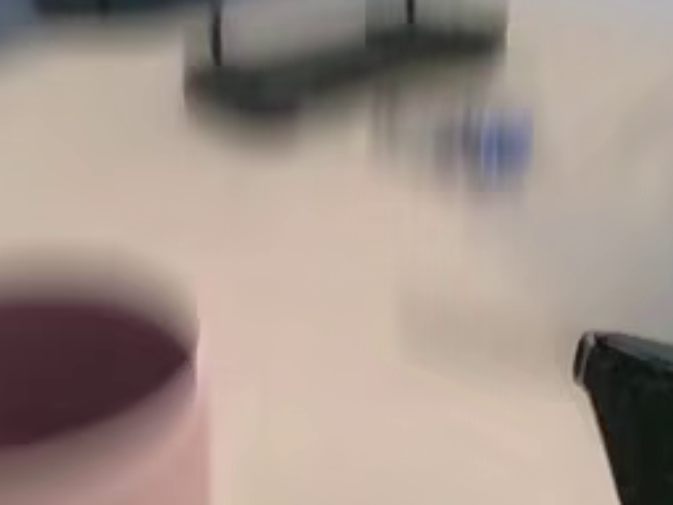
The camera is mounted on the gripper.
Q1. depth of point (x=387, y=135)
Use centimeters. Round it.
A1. 57 cm

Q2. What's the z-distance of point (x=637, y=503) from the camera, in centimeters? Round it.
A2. 9 cm

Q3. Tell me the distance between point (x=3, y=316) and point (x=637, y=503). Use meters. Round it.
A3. 0.15 m

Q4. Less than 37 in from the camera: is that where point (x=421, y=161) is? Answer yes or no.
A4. yes

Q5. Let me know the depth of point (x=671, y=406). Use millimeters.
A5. 90 mm

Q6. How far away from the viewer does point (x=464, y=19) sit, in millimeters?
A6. 652 mm

